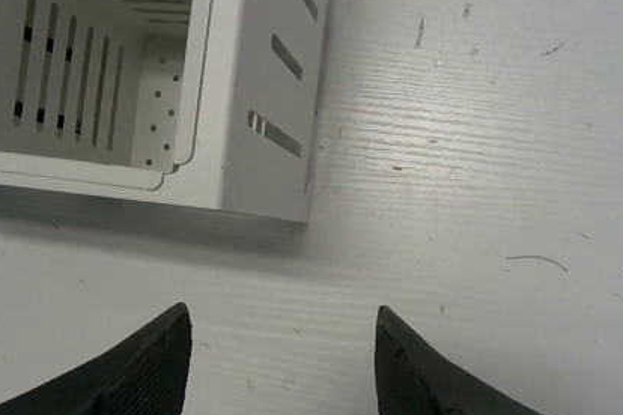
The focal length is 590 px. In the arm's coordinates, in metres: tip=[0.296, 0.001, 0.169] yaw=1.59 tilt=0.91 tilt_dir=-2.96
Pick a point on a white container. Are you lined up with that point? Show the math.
White container: at (140, 21)
Spot straight below the gripper: (356, 288)
Error right in the image ≈ -0.097 m
Error up in the image ≈ 0.126 m
Image right, in the arm's axes = (cos(yaw), sin(yaw)) = (cos(1.59), sin(1.59)) = (-0.019, 1.000)
Image up, in the arm's axes = (-sin(yaw), cos(yaw)) = (-1.000, -0.019)
Move = error right * image right + error up * image up = -0.097 * (-0.019, 1.000) + 0.126 * (-1.000, -0.019) = (-0.124, -0.099) m
Goal = tip + move = (0.296, 0.001) + (-0.124, -0.099) = (0.172, -0.098) m
Distance to move = sqrt((-0.124)^2 + (-0.099)^2) = 0.159 m
Lined up (within 0.02 m)? 0.159 >= 0.02, so no
